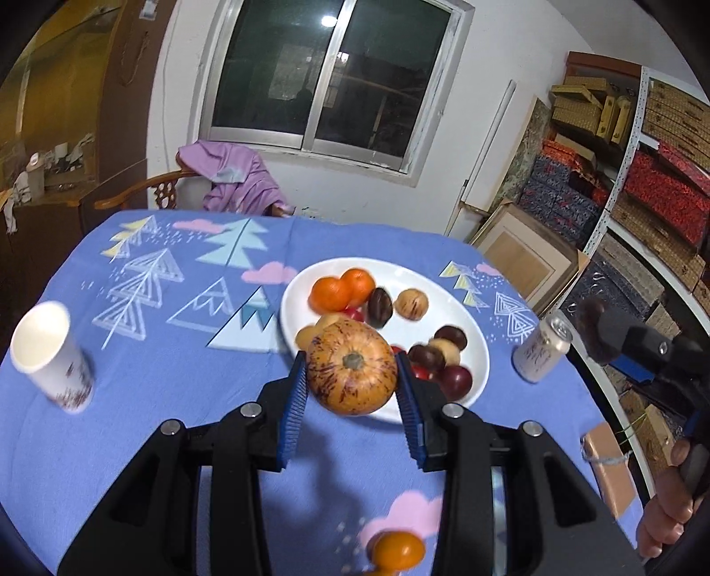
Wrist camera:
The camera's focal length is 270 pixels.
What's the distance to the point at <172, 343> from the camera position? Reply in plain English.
The depth of the point at <172, 343> is 9.5 inches.
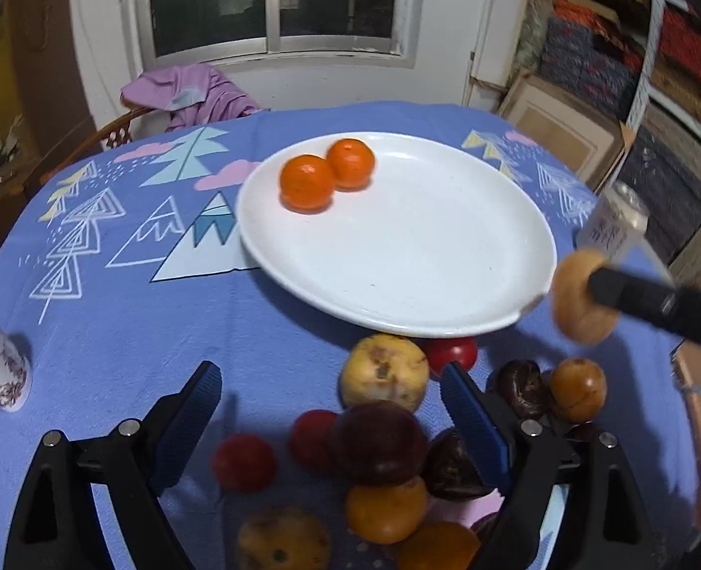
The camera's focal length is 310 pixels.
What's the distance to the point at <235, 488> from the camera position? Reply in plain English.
The depth of the point at <235, 488> is 4.3 inches.
